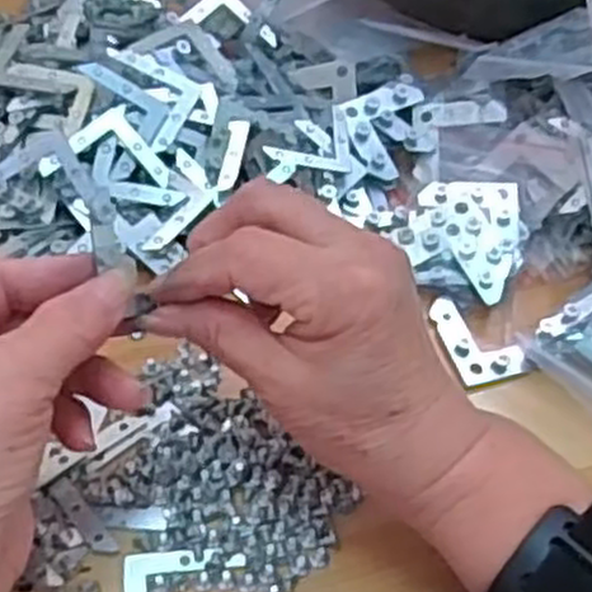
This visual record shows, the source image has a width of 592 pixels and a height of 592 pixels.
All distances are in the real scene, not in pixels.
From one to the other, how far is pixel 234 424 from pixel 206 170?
123mm

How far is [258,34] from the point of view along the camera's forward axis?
0.48 m

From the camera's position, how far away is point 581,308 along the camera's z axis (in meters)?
0.40

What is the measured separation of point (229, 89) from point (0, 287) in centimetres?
19.4

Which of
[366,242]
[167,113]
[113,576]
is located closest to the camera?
[366,242]

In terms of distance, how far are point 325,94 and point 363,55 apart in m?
0.03

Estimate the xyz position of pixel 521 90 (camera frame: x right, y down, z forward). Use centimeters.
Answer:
(11.6, -10.6, 47.2)

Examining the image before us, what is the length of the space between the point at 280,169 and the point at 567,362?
154 mm

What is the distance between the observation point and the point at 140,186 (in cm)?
41.0

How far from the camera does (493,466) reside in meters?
0.29

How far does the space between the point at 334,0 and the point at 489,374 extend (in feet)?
0.77

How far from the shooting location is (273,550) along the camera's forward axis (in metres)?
0.34

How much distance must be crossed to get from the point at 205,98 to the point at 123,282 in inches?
6.27

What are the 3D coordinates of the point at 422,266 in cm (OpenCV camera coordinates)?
(5.7, -1.4, 41.9)

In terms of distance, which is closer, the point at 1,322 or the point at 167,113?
the point at 1,322

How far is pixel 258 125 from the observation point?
0.44 metres

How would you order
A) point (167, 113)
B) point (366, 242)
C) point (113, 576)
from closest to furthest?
point (366, 242) < point (113, 576) < point (167, 113)

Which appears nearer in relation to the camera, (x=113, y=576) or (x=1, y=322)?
(x=1, y=322)

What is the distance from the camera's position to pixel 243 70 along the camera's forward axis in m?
0.47

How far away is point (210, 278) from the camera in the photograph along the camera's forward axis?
0.971ft

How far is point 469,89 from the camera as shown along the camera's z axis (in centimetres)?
46.6

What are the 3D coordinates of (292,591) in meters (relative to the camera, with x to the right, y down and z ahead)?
(-0.001, 0.102, 0.328)
